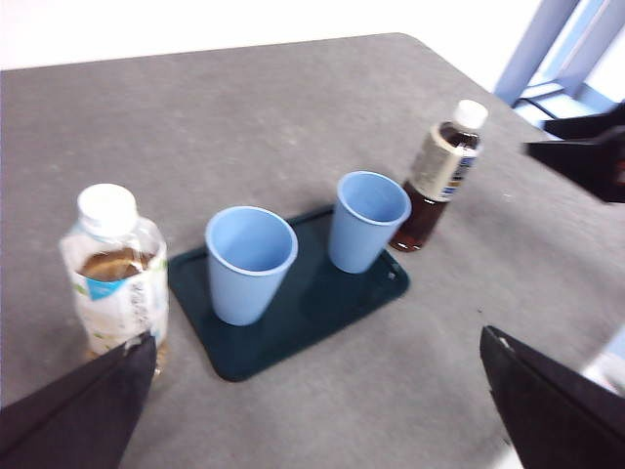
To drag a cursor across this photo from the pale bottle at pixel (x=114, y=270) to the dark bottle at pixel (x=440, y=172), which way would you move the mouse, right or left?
right
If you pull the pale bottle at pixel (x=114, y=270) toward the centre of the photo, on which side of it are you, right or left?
right
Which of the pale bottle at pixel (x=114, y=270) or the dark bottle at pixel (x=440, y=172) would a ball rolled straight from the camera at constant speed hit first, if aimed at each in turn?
the pale bottle
